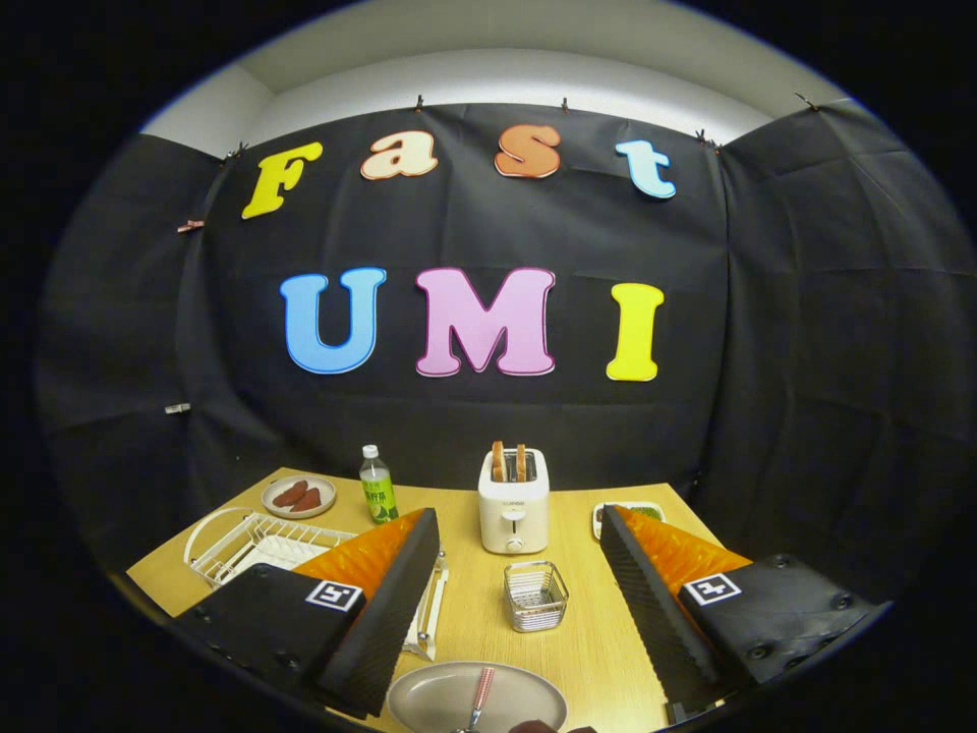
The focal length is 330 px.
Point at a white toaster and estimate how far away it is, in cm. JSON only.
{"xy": [510, 500], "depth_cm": 50.0}
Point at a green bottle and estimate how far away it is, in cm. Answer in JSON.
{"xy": [375, 474], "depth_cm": 56.3}
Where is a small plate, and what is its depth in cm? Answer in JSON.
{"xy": [280, 485], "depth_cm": 66.1}
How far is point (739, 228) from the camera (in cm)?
80.2
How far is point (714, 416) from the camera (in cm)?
96.1
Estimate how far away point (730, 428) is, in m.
0.90
